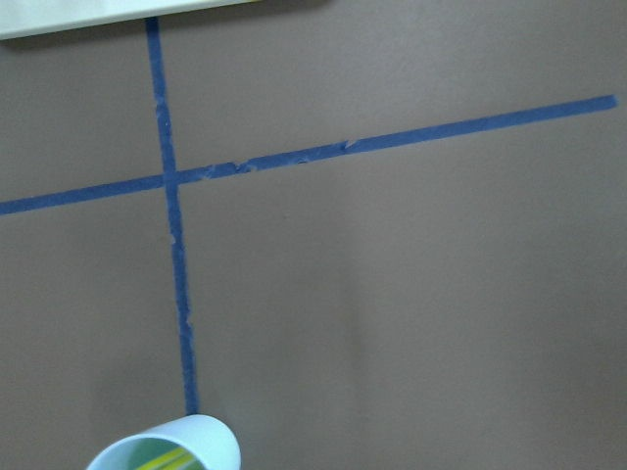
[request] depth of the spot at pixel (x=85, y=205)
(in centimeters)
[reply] 33.5
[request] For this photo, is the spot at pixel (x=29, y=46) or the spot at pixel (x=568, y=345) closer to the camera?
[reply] spot at pixel (x=568, y=345)
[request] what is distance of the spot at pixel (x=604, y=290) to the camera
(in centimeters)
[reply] 30.3
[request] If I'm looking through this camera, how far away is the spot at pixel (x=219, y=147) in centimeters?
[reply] 33.4
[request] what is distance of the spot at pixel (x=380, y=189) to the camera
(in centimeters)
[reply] 32.2
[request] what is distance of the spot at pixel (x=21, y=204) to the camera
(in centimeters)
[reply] 33.9
